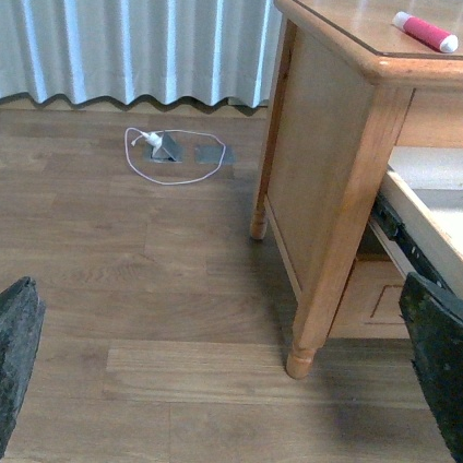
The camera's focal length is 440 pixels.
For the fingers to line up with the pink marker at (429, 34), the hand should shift 23.7 cm right.
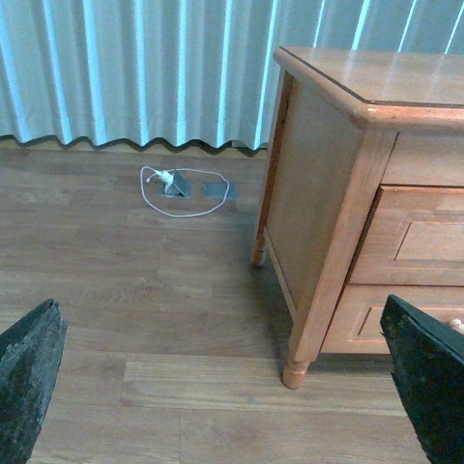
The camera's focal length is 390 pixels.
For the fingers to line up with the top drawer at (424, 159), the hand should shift 26.4 cm right.
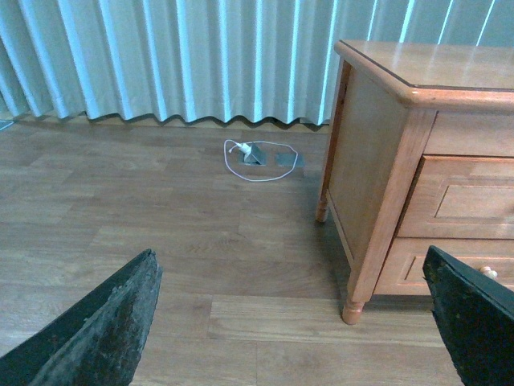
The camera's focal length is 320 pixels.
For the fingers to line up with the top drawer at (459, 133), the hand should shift 26.4 cm right.
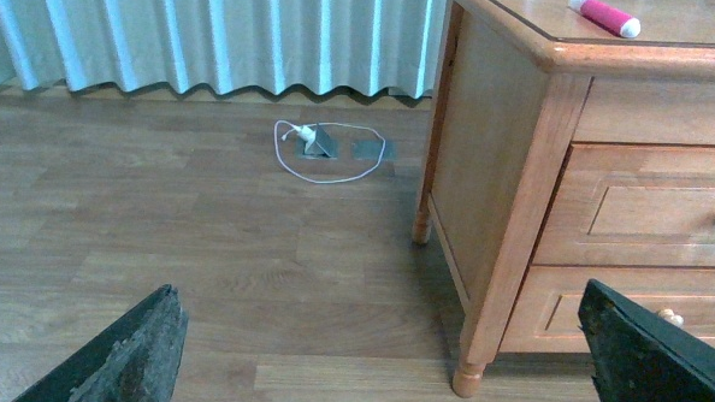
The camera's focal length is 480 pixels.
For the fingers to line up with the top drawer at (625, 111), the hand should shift 25.7 cm right.
